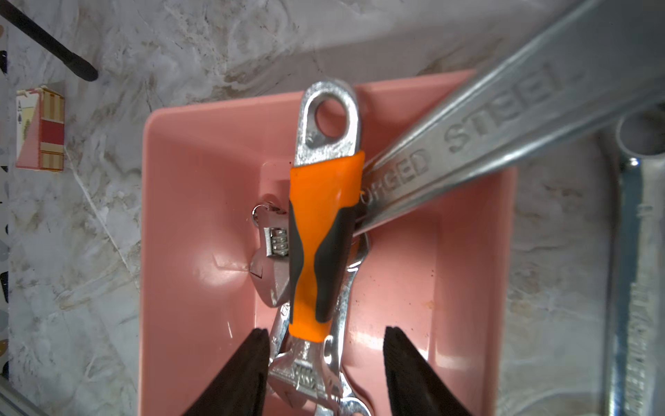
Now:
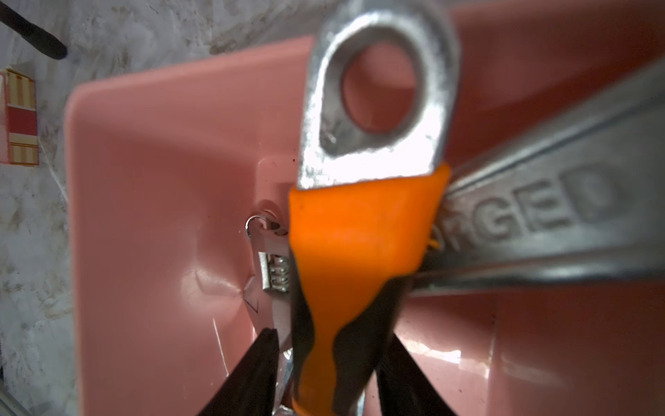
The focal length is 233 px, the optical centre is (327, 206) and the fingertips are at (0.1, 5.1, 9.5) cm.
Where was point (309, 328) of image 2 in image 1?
[301, 251]
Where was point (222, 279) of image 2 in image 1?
[233, 256]
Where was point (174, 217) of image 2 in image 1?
[205, 203]
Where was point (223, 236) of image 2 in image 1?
[236, 222]
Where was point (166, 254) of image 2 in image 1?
[199, 231]
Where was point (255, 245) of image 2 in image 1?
[261, 224]
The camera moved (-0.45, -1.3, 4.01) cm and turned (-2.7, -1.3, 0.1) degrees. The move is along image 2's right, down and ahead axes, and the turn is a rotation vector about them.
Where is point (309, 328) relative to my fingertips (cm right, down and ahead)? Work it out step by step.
Match in image 1: (301, 251)
Lens distortion: small
Corrected for the turn = (301, 251) rotated by (2.7, 1.3, -0.1) degrees = (307, 240)
Shift in y = 240 − 328 = -88 px
Pixels from centre = 240 − 206 = 34 px
Depth = (focal length × move down − pixels from centre × move ahead) / shift = (233 × (-1.3) − 34 × 4.01) / (-88) = (-302.9 − 136.34) / (-88) = -439.24 / (-88) = 5.0 cm
Right of the camera ≈ -0.4 cm
Down from the camera ≈ 2.4 cm
Offset = (right, down, depth) − fingertips = (-0.4, 2.4, 5.0) − (0.1, 5.1, 9.5) = (-0.5, -2.7, -4.5) cm
Is that point where the fingertips would close? no
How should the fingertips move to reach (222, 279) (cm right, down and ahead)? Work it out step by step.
Match in image 1: (233, 256)
Lens distortion: small
Corrected for the turn = (233, 256) rotated by (2.7, 1.3, -0.1) degrees = (240, 244)
Shift in y = 244 − 279 = -35 px
Pixels from centre = 244 − 206 = 38 px
Depth = (focal length × move down − pixels from centre × move ahead) / shift = (233 × (-1.3) − 38 × 4.01) / (-35) = (-302.9 − 152.38) / (-35) = -455.28 / (-35) = 13.0 cm
Right of the camera ≈ -5.9 cm
Down from the camera ≈ 3.8 cm
Offset = (right, down, depth) − fingertips = (-5.9, 3.8, 13.0) − (0.1, 5.1, 9.5) = (-6.0, -1.3, 3.5) cm
Is that point where the fingertips would close? no
